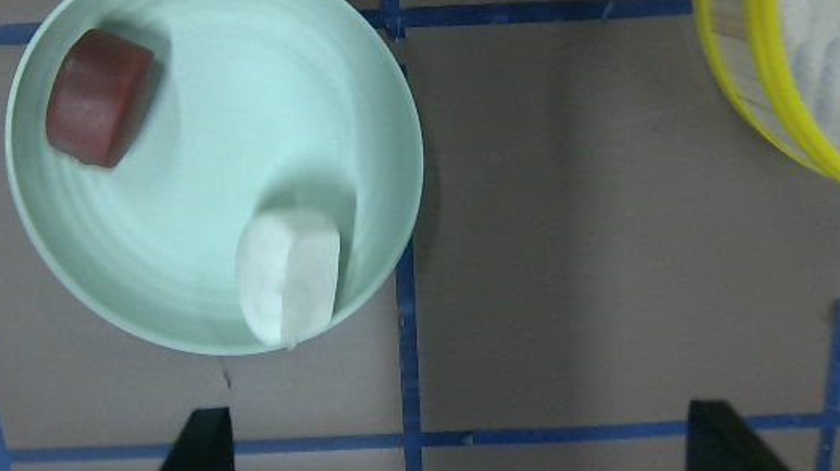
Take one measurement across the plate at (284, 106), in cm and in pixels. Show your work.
Physical span ≈ 19.9 cm
Edges: (23, 220), (405, 79)
Span in the image = √((405 − 23)² + (220 − 79)²) = 407 px
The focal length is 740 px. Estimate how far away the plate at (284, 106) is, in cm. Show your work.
Distance from the camera = focal length × physical span / span in the image = 740 × 19.9 / 407 = 36.2 cm
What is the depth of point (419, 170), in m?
0.363
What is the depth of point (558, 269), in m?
0.406
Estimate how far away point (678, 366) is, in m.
0.422
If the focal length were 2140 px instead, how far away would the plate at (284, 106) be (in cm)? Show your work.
Distance from the camera = focal length × physical span / span in the image = 2140 × 19.9 / 407 = 104.6 cm
